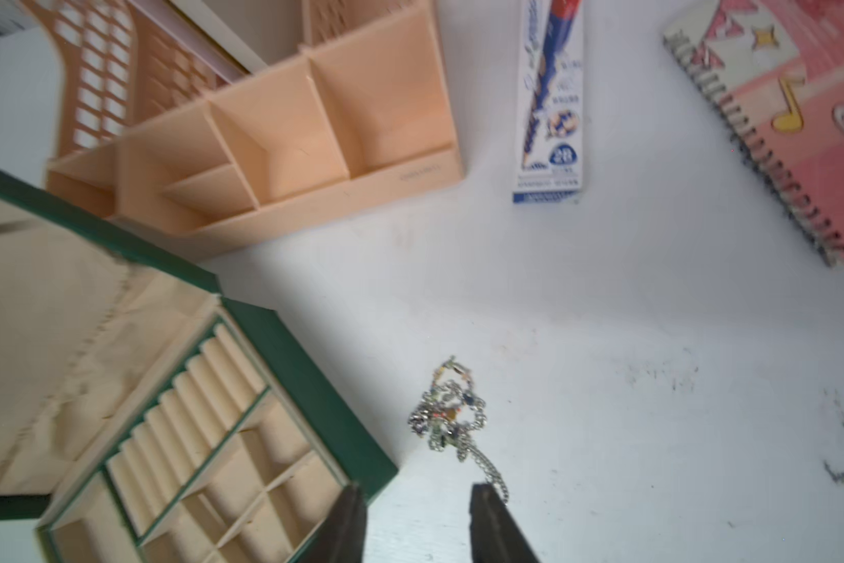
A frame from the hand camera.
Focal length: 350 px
If the lid had been mistakenly moved to exactly where the notebook is, which way would it need to go back in the image, right or left?
Left.
Passing an item from the spot of the lid to the spot of the notebook, which image direction does it move: right or left?
Right.
